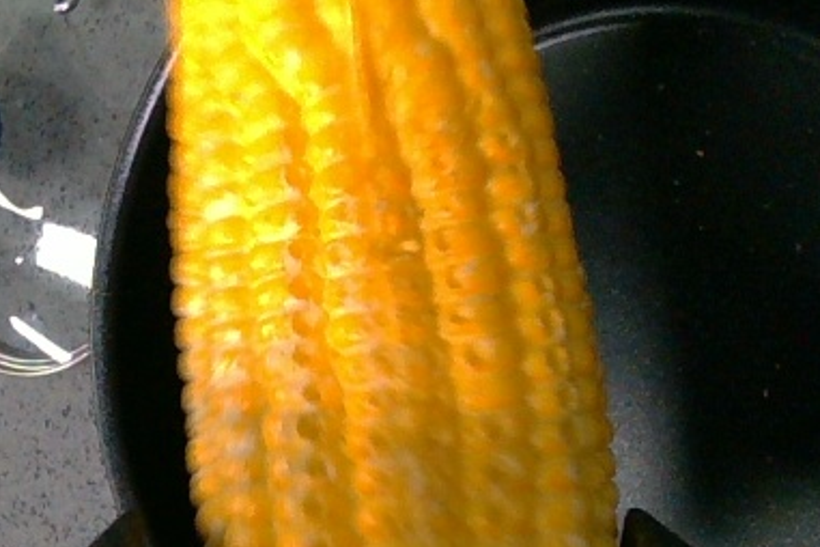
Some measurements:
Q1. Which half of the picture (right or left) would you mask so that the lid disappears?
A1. left

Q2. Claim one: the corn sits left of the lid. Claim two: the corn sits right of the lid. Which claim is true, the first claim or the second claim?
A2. the second claim

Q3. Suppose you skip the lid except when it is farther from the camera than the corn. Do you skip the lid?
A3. no

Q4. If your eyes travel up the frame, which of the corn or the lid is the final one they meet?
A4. the lid

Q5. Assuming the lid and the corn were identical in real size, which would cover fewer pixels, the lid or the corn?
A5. the lid

